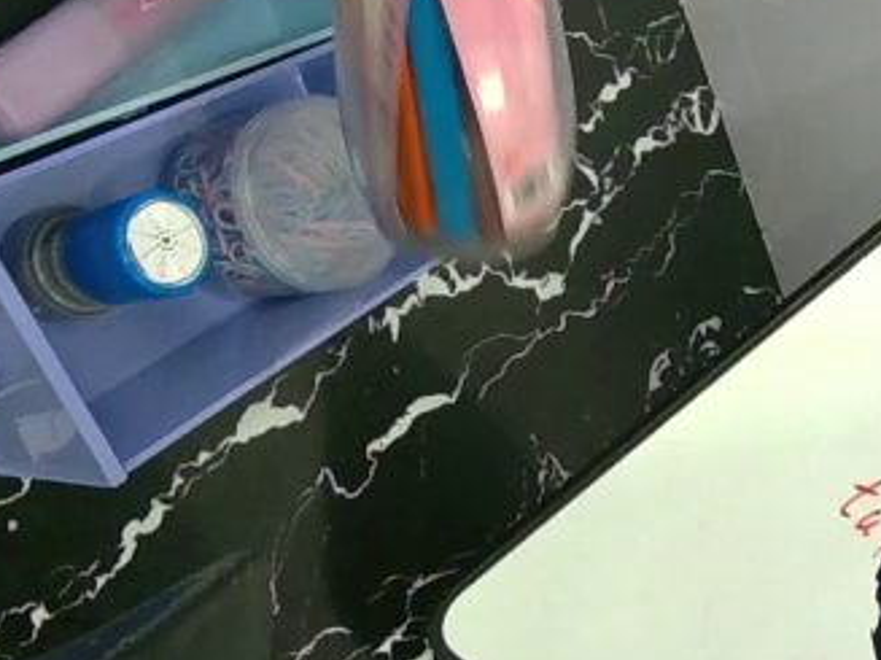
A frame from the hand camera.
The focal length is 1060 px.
left/right shift for the pink marker seen at (39, 76) (millimetres; count left as positive):
149
the pink marker seen at (39, 76) ahead of fingertips along the gripper's axis (millimetres):
188
